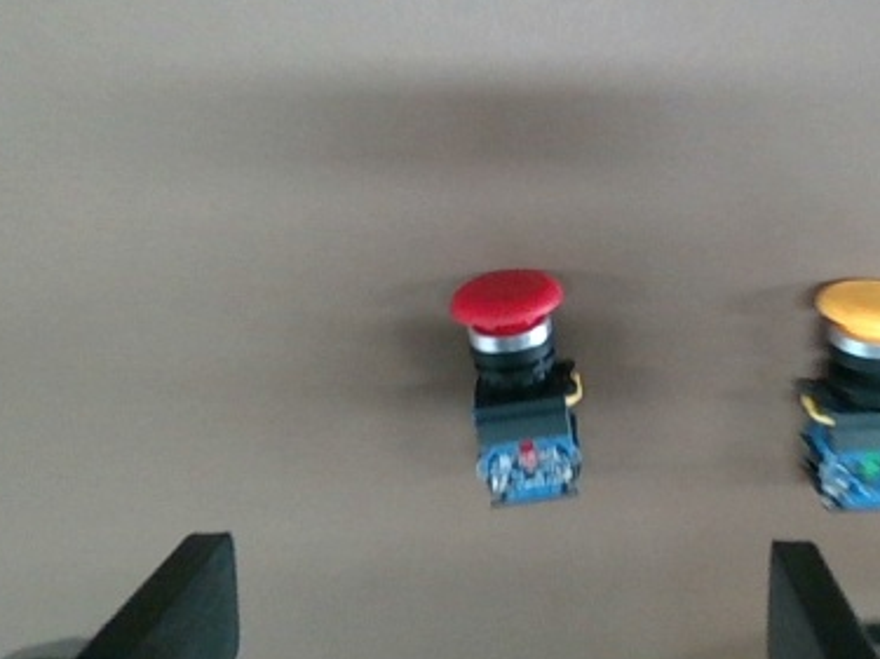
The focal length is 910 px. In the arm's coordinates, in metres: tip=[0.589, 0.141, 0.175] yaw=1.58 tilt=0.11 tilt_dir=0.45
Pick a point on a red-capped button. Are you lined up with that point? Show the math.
Red-capped button: at (505, 301)
Where the gripper would land: (513, 324)
Error right in the picture ≈ -0.003 m
Error up in the picture ≈ 0.005 m
Picture right, in the arm's axes = (cos(yaw), sin(yaw)) = (cos(1.58), sin(1.58)) = (-0.009, 1.000)
Picture up, in the arm's axes = (-sin(yaw), cos(yaw)) = (-1.000, -0.009)
Move = error right × picture right + error up × picture up = -0.003 × (-0.009, 1.000) + 0.005 × (-1.000, -0.009) = (-0.005, -0.003) m
New position = tip + move = (0.589, 0.141) + (-0.005, -0.003) = (0.584, 0.138) m
Length of the move = √((-0.005)² + (-0.003)²) = 0.006 m
Lined up (within 0.02 m)? 0.006 < 0.02, so yes
